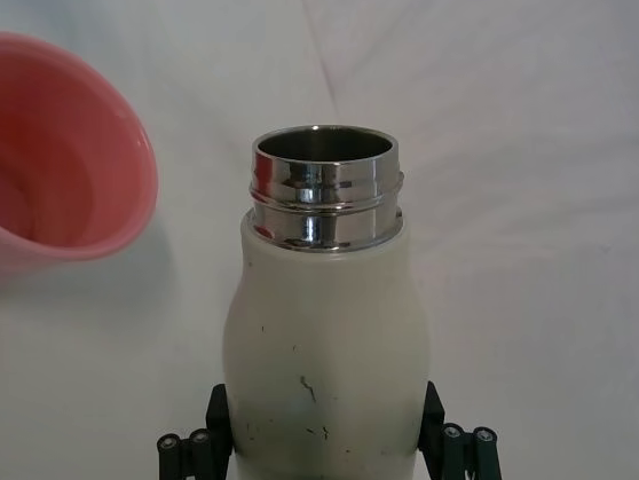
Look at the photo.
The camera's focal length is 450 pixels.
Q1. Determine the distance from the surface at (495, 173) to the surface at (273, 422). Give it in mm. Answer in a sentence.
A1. The surface at (495, 173) and the surface at (273, 422) sit about 369 millimetres from each other.

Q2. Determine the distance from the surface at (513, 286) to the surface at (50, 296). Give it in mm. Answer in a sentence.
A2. The surface at (513, 286) and the surface at (50, 296) sit about 388 millimetres from each other.

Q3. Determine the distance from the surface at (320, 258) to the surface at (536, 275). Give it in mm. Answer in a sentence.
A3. The surface at (320, 258) and the surface at (536, 275) sit about 369 millimetres from each other.

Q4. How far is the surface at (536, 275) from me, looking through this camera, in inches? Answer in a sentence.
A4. The surface at (536, 275) is at a depth of 16.6 inches.

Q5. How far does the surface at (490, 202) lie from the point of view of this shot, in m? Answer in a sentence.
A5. The surface at (490, 202) lies at roughly 0.439 metres from the camera.

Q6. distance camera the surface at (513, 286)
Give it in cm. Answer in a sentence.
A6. The estimated depth of the surface at (513, 286) from the camera is 43.3 centimetres.

